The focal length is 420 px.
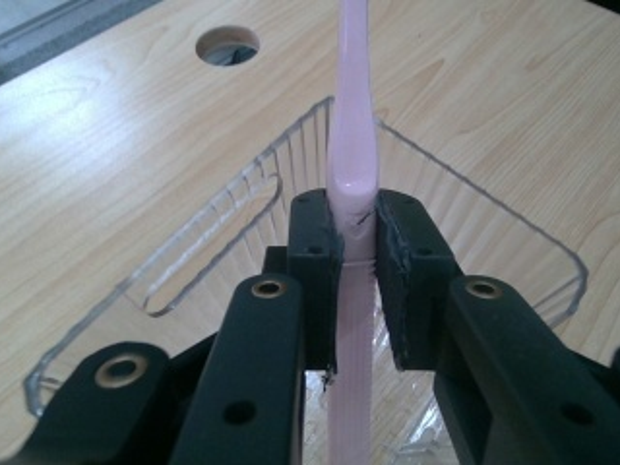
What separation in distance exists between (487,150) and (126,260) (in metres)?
0.227

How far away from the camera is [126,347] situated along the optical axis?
0.215 ft

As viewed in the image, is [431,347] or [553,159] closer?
[431,347]

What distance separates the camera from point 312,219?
9.4 centimetres

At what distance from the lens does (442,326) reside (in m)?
0.081

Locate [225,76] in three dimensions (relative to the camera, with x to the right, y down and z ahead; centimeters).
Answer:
(-6.0, -11.2, 30.4)

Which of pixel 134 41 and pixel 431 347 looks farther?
pixel 134 41

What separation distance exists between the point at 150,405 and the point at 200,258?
174mm

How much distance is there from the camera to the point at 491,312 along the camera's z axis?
69 mm

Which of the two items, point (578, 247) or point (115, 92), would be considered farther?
point (115, 92)

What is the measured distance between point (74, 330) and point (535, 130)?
287 mm

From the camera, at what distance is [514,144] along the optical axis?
0.885ft

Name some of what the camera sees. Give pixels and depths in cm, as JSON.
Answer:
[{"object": "pink toothbrush", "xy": [351, 175], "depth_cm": 9.8}]

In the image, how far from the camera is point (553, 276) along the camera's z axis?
11.7 centimetres

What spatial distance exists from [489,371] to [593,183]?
250 millimetres

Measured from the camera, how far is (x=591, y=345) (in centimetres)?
20.3

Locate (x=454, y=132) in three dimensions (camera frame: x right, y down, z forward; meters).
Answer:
(0.096, -0.066, 0.275)

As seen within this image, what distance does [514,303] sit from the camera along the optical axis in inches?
2.80
